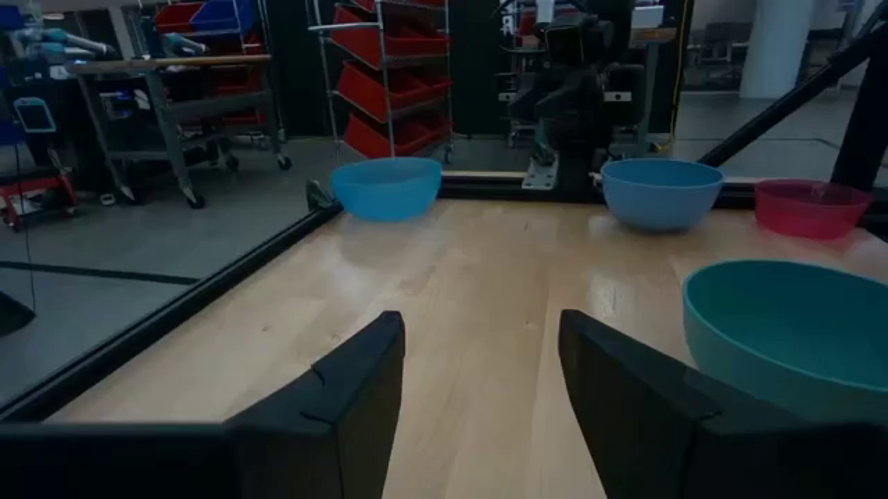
Tell me the sideways offset of the teal bowl at (784, 318) relative to the end effector. (in cm) Answer in a sentence.
The lateral offset of the teal bowl at (784, 318) from the gripper fingertips is 24.7 cm to the right.
Work out how far the teal bowl at (784, 318) is from the camera's viewpoint. (in cm) Answer in a sentence.
In camera coordinates, the teal bowl at (784, 318) has a depth of 34.0 cm.
